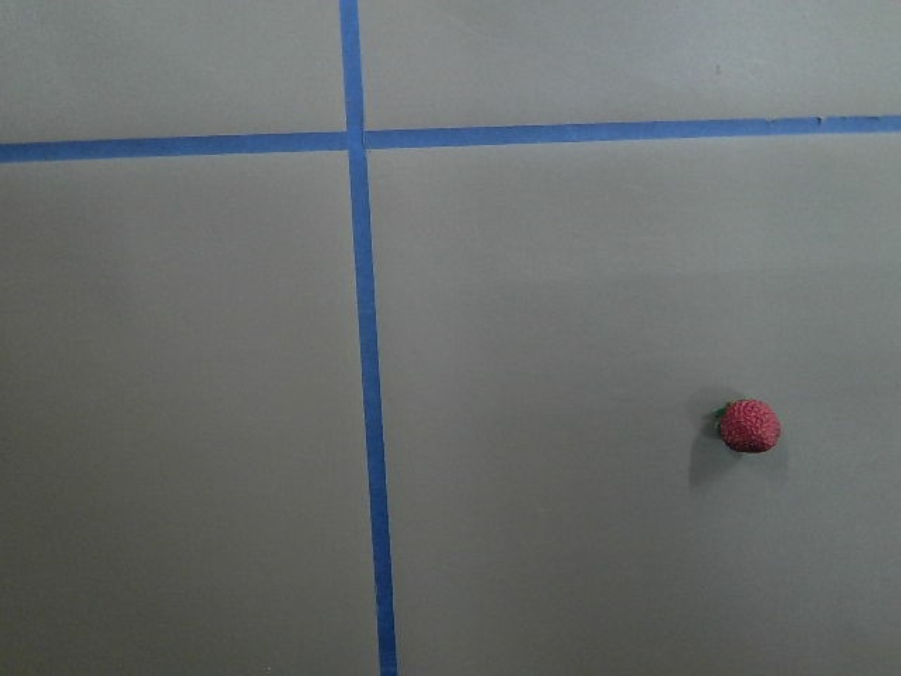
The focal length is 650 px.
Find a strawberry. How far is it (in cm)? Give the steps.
Pixel: (749, 428)
Endpoints: (743, 400), (754, 452)
Size in pixels = sqrt((754 - 743)**2 + (452 - 400)**2) = 53 px
Physical size ~ 3.0 cm
Depth = focal length * physical size / size in pixels = 650 * 3.0 / 53 = 36.8 cm
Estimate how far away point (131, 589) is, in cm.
36.0
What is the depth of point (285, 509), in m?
0.364
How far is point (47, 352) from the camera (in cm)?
34.9
